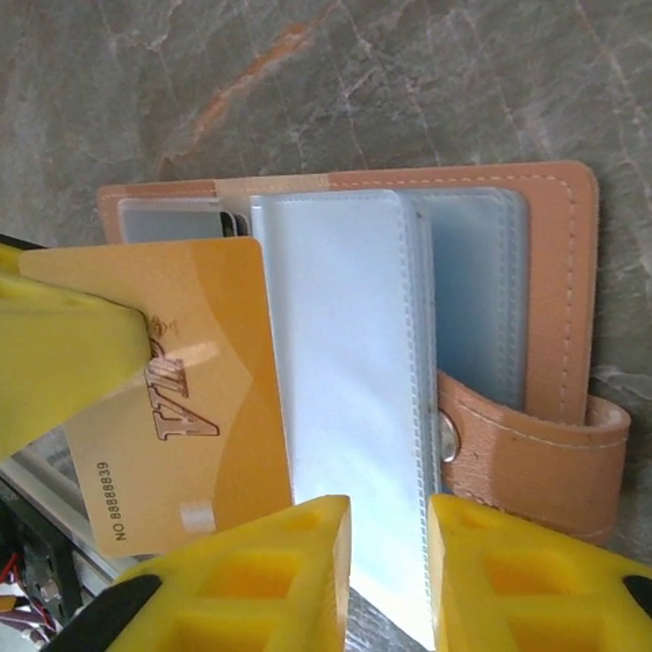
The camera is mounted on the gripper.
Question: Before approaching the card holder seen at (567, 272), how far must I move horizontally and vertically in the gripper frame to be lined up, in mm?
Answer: right: 31 millimetres; up: 40 millimetres

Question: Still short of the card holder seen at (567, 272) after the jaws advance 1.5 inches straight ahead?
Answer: no

